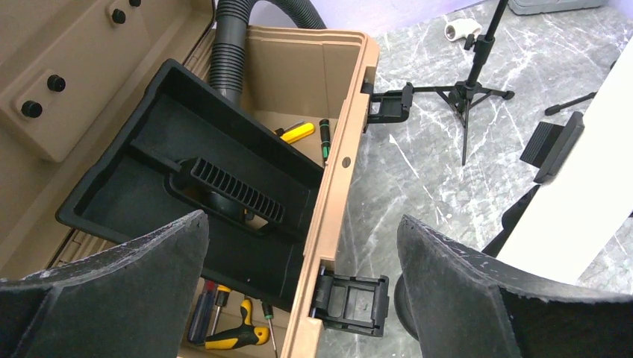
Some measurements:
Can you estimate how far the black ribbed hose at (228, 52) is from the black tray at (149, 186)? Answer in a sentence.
As the crow flies, the black tray at (149, 186) to the black ribbed hose at (228, 52) is 8.4 inches.

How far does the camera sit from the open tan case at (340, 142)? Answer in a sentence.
The depth of the open tan case at (340, 142) is 13.6 inches.

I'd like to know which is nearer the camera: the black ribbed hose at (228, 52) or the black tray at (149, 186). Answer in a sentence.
Between the black ribbed hose at (228, 52) and the black tray at (149, 186), the one closer to the camera is the black tray.

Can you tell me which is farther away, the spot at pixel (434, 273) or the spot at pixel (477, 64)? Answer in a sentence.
Comparing the spot at pixel (477, 64) and the spot at pixel (434, 273), the more distant object is the spot at pixel (477, 64).

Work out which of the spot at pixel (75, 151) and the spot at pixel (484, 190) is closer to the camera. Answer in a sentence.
Of the spot at pixel (75, 151) and the spot at pixel (484, 190), the one in front from the camera's view is the spot at pixel (75, 151).

